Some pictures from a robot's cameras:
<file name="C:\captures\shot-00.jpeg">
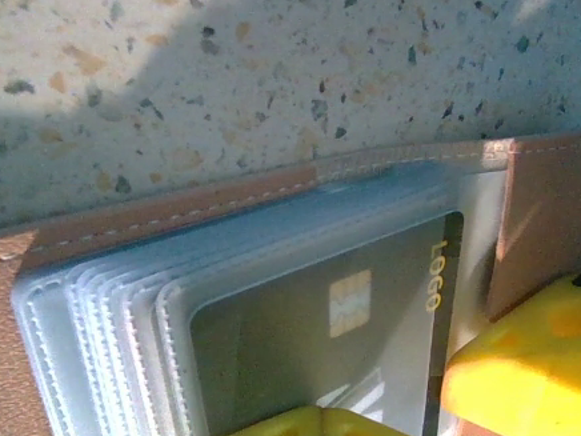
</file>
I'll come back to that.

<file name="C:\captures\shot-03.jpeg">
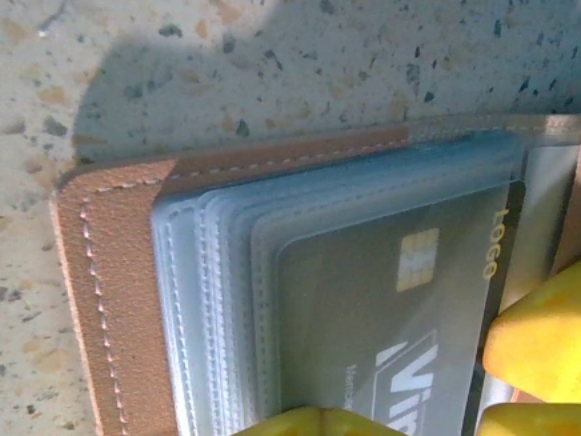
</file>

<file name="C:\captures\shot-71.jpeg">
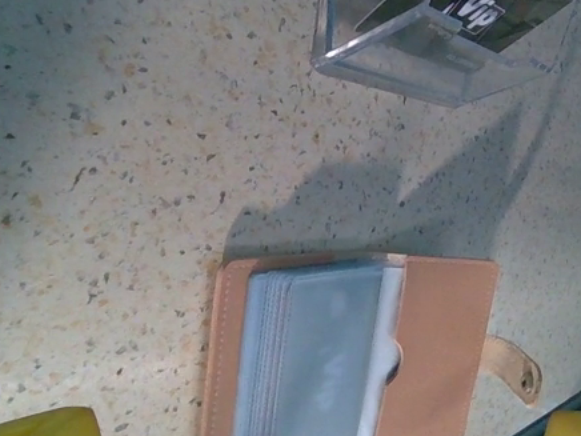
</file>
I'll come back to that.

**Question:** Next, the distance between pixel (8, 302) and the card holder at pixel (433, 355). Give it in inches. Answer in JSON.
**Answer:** {"value_in": 7.6}

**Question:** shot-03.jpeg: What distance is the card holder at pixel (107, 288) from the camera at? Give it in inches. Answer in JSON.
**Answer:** {"value_in": 2.9}

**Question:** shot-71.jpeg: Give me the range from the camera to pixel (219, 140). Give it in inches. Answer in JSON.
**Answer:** {"value_in": 6.8}

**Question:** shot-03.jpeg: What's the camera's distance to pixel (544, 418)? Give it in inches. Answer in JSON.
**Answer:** {"value_in": 3.2}

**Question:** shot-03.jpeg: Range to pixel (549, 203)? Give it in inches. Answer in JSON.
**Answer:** {"value_in": 4.3}

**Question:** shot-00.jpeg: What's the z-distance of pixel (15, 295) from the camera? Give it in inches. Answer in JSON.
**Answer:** {"value_in": 2.5}

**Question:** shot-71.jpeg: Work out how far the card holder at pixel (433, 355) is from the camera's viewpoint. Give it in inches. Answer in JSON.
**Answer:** {"value_in": 10.0}

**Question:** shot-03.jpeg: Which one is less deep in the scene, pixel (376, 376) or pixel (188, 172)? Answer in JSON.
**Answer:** {"value": "pixel (188, 172)"}

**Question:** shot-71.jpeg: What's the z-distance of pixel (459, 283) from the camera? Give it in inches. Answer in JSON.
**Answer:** {"value_in": 9.9}

